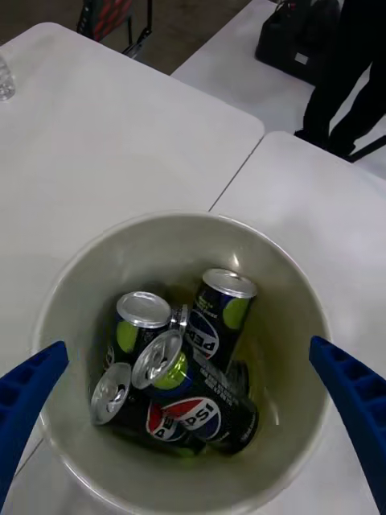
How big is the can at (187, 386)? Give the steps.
Actual span ~ 11.0 cm
Opposite edges: (145, 349), (249, 442)
Span in the image = sqrt((249 - 145)**2 + (442 - 349)**2) = 140 px
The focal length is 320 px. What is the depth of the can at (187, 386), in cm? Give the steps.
Depth = focal length * actual span / span in the image = 320 * 11.0 / 140 = 25.1 cm
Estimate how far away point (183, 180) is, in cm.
55.9
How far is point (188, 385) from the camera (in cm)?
23.4
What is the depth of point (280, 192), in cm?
56.1
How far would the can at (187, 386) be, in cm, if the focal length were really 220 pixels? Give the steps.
Depth = focal length * actual span / span in the image = 220 * 11.0 / 140 = 17.3 cm
